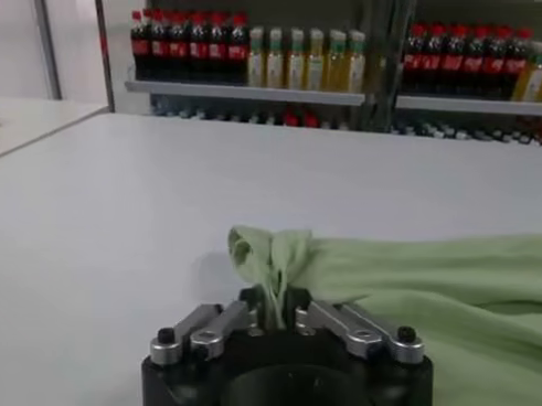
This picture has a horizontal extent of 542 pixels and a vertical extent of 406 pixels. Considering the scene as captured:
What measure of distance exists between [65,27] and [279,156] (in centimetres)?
205.7

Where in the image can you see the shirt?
(428, 287)

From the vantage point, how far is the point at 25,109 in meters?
0.622

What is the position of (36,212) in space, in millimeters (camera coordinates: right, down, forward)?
(-209, 8, 312)

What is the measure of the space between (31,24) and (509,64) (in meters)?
2.153

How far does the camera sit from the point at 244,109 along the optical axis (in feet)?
4.903

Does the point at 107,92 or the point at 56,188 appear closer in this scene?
the point at 56,188

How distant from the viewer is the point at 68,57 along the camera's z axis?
1992mm

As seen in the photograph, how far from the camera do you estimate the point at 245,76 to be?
133.0 cm

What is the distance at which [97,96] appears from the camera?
2.093 metres

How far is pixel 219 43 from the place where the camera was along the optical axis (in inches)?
49.85

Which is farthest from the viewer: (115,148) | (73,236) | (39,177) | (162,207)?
(115,148)

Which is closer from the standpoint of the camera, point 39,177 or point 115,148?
point 39,177

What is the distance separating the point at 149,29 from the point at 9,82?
3.355 ft

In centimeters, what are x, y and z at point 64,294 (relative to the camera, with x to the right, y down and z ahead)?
(-13.2, 5.8, 22.3)

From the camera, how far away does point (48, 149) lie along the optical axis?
45.6 cm

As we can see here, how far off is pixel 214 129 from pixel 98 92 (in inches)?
73.83

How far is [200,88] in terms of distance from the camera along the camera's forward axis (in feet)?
4.300
